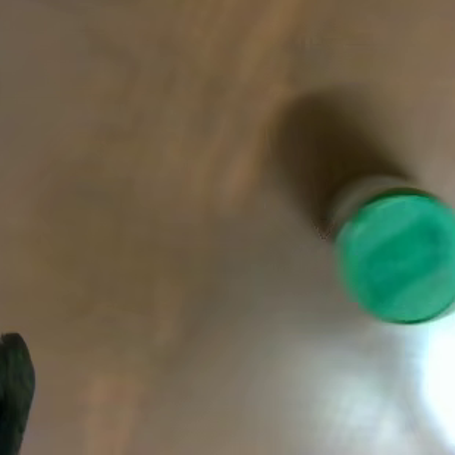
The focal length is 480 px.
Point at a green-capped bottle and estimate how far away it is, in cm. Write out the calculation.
Location: (405, 257)
Edges: (360, 306), (454, 211)
Apparent size = sqrt((454 - 360)^2 + (306 - 211)^2) = 134 px
Real size: about 6.7 cm
Depth = focal length * real size / apparent size = 480 * 6.7 / 134 = 24.0 cm
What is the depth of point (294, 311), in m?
0.334
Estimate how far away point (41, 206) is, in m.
0.347
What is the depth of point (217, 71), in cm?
31.7
